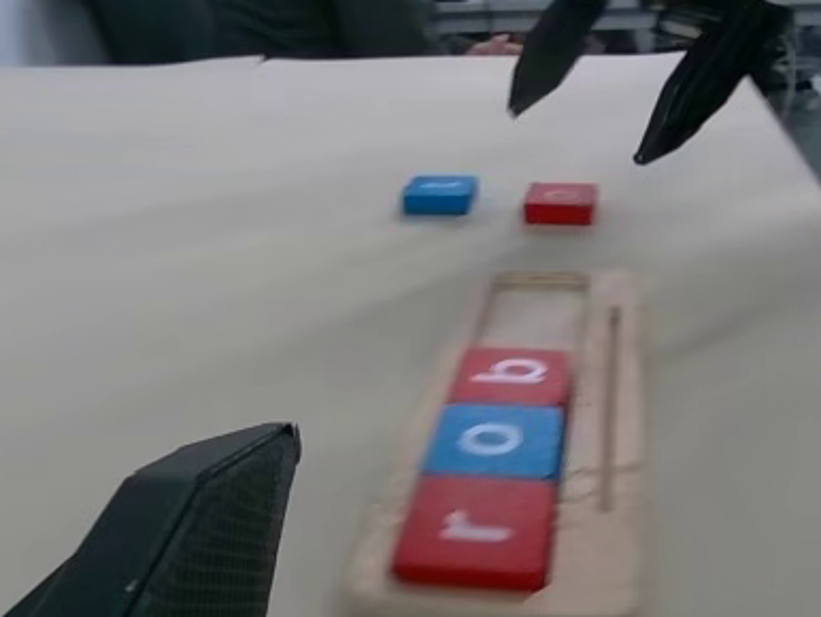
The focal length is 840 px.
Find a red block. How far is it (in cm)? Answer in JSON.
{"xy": [477, 530], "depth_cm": 17.0}
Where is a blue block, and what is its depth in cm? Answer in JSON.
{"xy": [477, 439], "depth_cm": 19.7}
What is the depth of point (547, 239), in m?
0.34
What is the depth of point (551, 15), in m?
0.35
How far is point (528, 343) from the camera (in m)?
0.25
